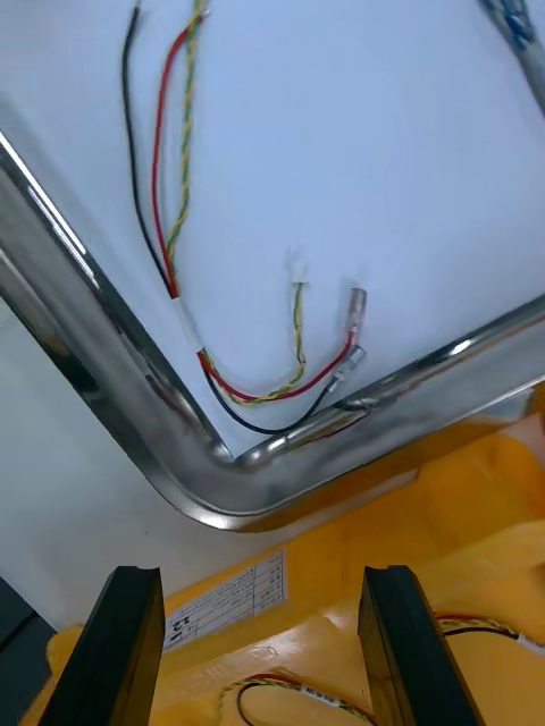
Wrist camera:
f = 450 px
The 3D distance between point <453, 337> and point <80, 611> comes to 25.6 cm.
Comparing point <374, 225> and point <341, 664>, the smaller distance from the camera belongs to point <374, 225>.
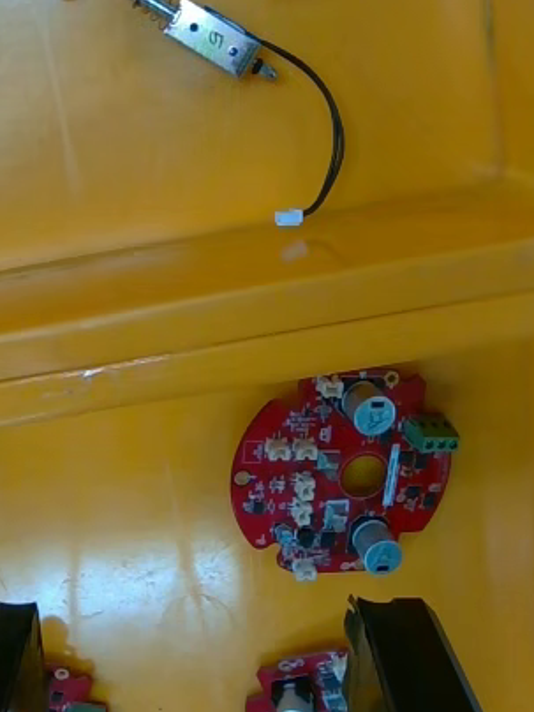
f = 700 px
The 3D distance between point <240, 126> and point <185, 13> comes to 4.3 cm.
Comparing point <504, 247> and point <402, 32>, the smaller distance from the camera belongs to point <504, 247>.
